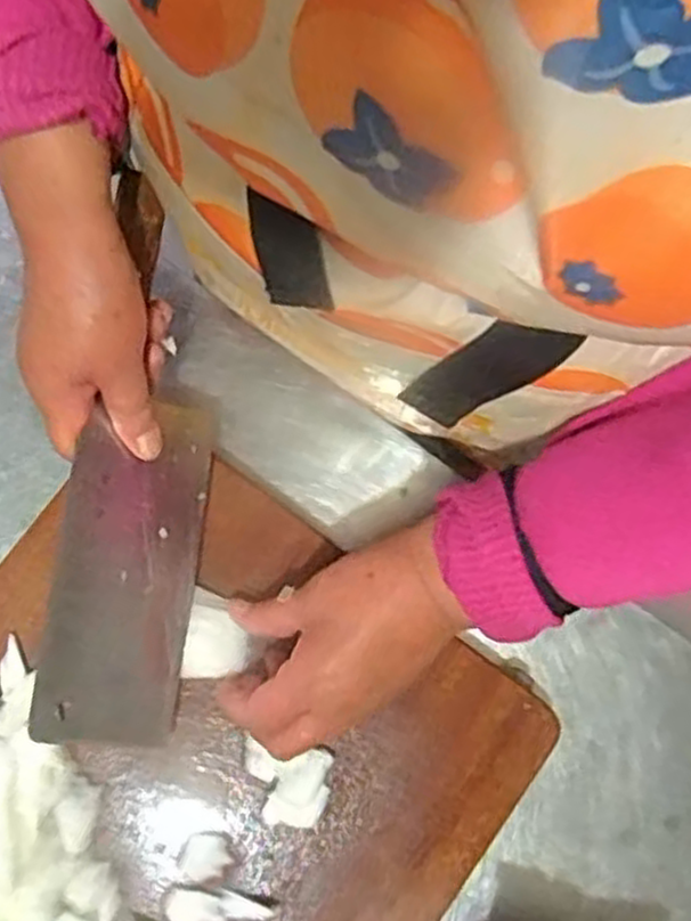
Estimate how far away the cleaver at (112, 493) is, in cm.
47.7
